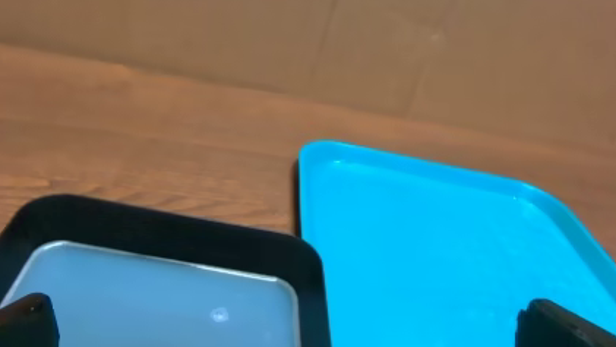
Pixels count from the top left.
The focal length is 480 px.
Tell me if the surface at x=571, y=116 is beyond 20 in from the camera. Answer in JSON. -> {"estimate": true}
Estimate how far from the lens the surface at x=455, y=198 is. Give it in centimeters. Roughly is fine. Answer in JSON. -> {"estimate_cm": 51}
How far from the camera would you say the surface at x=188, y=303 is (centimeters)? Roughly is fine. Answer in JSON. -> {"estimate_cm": 29}
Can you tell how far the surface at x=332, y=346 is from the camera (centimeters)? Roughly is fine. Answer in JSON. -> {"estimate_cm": 30}
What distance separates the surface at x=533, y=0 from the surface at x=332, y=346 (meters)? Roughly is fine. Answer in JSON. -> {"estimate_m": 0.53}
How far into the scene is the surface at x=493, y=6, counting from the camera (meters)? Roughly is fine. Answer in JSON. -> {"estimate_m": 0.61}
